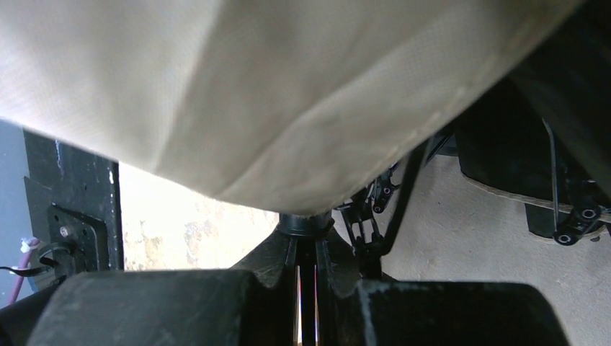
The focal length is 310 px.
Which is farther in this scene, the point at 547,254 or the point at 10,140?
the point at 10,140

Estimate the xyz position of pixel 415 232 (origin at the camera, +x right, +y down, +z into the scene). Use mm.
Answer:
(52, 27, 156)

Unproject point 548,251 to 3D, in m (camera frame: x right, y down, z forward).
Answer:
(0.102, 0.032, 0.132)

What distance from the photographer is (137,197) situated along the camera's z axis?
0.802 ft

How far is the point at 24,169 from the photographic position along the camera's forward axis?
294mm

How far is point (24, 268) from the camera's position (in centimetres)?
33.0

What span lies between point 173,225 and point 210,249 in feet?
0.12

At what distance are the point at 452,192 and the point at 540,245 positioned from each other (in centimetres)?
4.1

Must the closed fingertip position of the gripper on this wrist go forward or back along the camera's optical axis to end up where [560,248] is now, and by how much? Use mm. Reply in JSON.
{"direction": "back", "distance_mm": 18}

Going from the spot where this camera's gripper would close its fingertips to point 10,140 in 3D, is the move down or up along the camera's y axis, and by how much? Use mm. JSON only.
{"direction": "up", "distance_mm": 61}

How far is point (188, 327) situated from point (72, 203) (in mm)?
317

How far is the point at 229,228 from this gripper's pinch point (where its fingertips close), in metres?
0.08

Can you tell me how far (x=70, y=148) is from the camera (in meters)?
0.26

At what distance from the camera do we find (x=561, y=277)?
132mm

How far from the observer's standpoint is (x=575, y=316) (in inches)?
5.26

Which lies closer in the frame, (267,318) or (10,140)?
(267,318)

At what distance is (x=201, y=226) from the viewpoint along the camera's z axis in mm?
221

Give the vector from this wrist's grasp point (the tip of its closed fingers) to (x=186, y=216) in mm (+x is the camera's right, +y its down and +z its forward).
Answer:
(-88, 2, 77)

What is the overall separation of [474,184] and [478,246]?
0.100ft

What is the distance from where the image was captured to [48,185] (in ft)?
0.93

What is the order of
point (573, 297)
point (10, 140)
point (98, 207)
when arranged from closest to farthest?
point (573, 297)
point (98, 207)
point (10, 140)

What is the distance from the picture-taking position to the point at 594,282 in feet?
0.42

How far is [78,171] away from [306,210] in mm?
260

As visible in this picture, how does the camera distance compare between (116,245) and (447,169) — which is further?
(116,245)

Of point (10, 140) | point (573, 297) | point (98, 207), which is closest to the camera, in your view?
point (573, 297)

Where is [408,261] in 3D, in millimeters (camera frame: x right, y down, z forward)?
(50, 43, 161)

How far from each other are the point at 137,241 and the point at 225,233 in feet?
0.33
